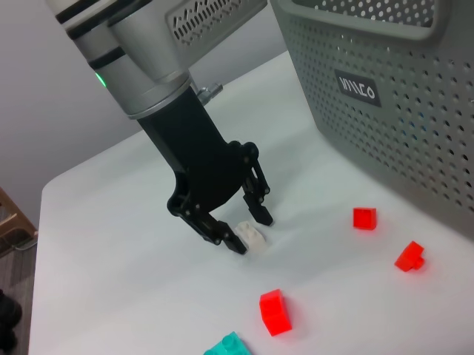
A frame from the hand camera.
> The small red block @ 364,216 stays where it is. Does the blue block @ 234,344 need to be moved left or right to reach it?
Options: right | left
right
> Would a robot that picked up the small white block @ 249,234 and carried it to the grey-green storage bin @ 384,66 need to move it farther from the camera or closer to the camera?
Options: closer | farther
closer
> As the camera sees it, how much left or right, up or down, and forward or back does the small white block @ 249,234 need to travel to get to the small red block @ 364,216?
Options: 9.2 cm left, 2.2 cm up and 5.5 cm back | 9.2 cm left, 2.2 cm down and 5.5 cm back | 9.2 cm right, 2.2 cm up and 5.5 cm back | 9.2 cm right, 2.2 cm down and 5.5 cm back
9.2 cm right, 2.2 cm up and 5.5 cm back
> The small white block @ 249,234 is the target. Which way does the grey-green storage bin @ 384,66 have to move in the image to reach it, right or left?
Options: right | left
left
